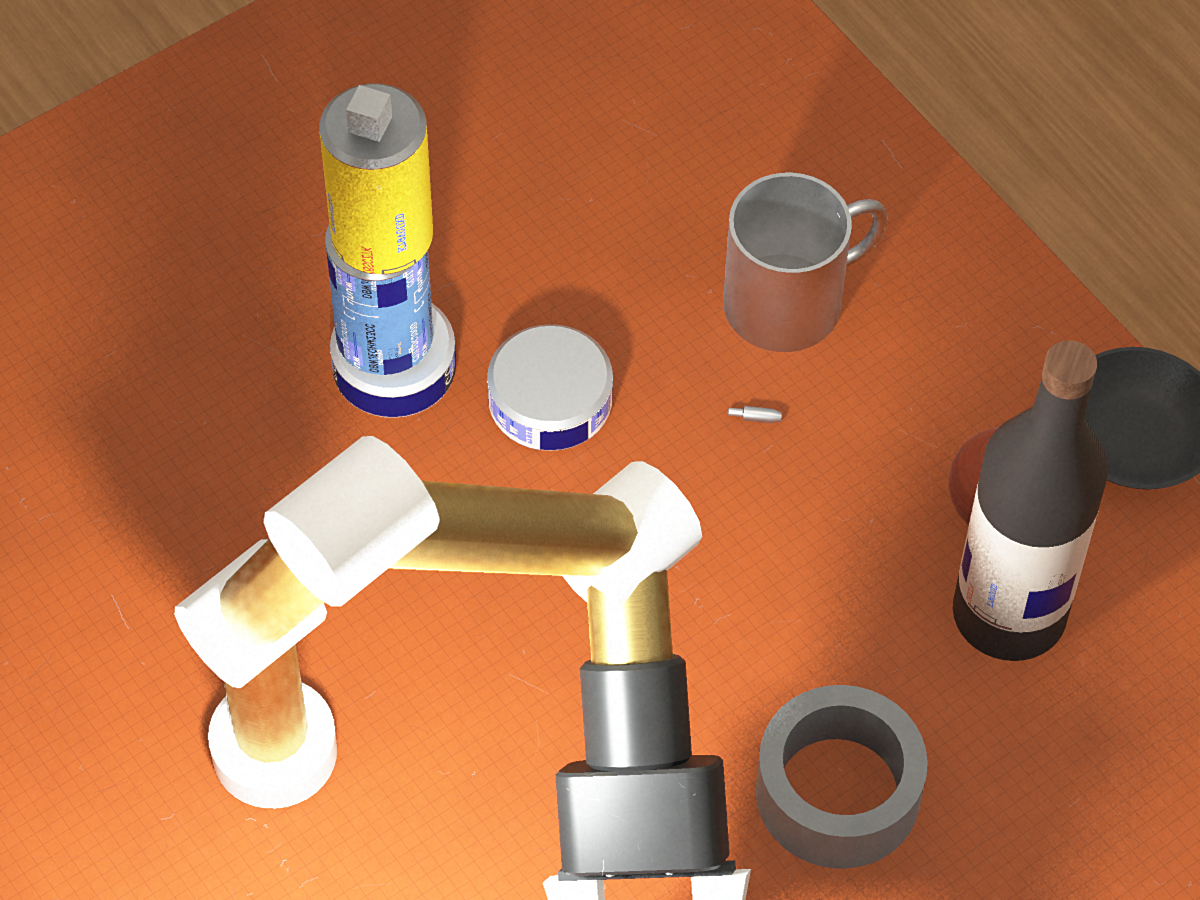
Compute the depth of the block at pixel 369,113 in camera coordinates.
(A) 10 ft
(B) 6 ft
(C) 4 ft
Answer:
(B) 6 ft
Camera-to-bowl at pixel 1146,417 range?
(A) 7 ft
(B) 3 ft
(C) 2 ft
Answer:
(A) 7 ft
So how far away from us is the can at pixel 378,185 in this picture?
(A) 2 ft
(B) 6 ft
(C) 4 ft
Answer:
(B) 6 ft
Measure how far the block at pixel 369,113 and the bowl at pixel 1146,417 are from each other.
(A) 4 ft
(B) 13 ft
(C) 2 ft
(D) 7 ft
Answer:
(C) 2 ft
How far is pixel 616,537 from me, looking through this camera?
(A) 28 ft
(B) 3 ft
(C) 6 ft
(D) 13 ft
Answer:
(C) 6 ft
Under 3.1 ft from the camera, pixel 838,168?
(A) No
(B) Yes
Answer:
(A) No
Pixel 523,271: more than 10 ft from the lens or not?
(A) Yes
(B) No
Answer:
(B) No
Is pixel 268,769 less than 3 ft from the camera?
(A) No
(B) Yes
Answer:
(A) No
